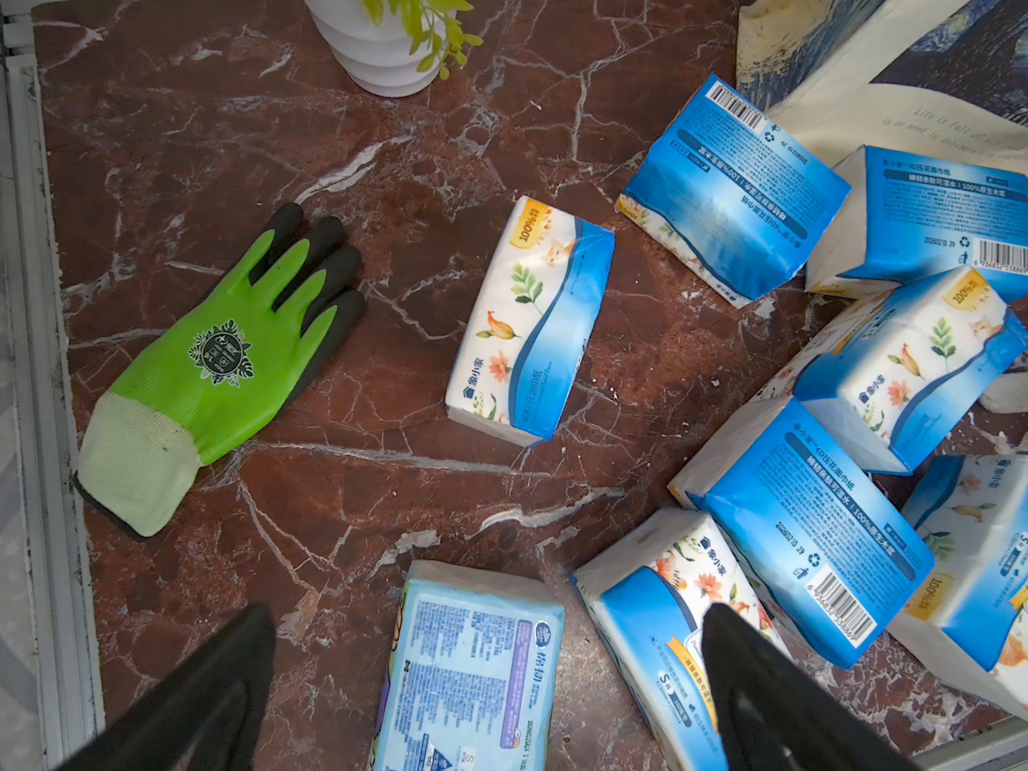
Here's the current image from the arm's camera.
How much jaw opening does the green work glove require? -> Roughly 9.2 centimeters.
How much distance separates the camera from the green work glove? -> Roughly 30.8 centimeters.
